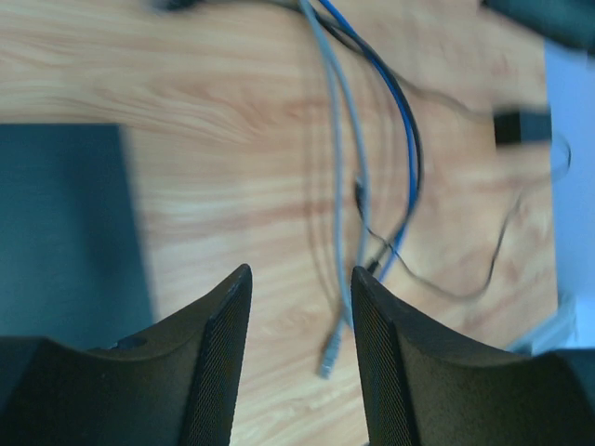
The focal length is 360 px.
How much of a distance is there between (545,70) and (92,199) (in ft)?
2.401

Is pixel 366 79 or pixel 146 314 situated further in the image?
pixel 366 79

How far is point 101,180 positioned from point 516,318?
617mm

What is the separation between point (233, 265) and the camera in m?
0.304

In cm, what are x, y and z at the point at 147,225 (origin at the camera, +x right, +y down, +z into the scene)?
(-11.4, 0.0, 26.4)

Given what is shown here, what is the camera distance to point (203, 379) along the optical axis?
0.077m

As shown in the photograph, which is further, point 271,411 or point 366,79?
point 366,79

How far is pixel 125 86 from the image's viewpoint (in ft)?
0.836

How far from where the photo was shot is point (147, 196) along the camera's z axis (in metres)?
0.264

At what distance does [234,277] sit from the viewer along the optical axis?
12.8cm

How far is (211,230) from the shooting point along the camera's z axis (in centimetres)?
29.2

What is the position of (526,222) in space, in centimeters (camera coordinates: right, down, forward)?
(37.0, -0.5, 59.8)

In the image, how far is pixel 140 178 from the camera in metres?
0.261

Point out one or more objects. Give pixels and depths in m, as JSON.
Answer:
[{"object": "small black block", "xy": [521, 126], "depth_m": 0.507}]

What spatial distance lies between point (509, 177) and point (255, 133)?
438mm

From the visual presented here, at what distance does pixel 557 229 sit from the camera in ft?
2.313

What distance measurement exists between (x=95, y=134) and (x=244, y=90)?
12.9 cm

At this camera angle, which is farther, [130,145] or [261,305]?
[261,305]
